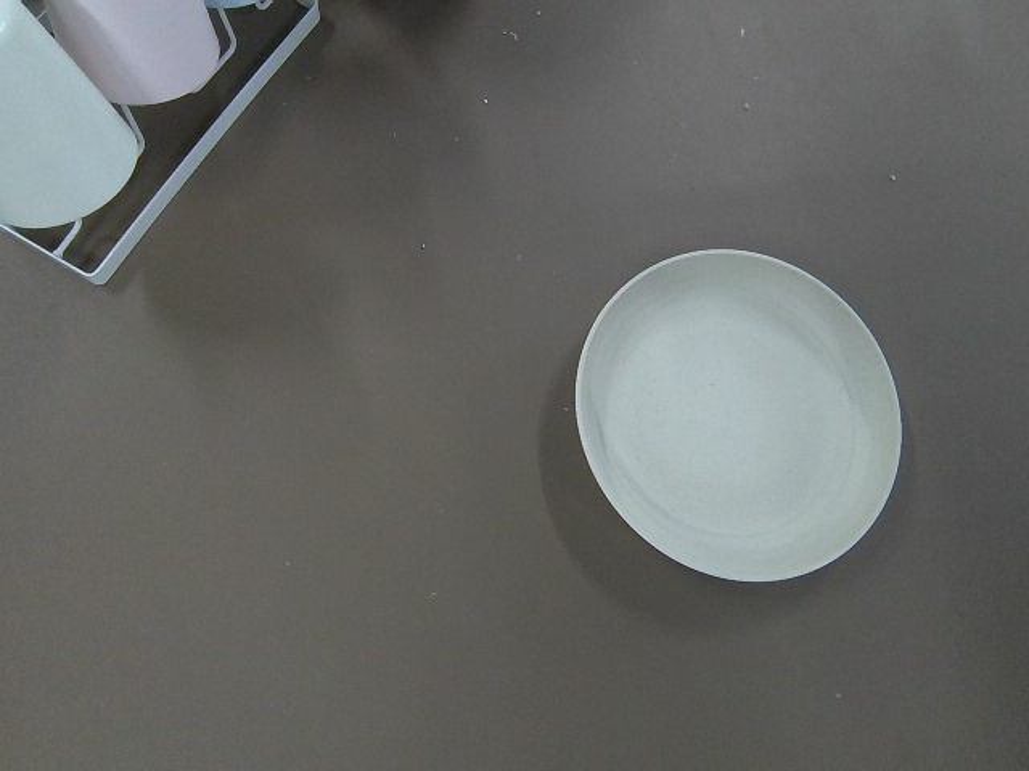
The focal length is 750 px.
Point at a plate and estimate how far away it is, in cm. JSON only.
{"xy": [737, 410], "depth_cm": 46.0}
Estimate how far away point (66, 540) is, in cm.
39.9
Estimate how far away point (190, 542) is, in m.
0.407
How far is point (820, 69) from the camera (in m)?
0.531
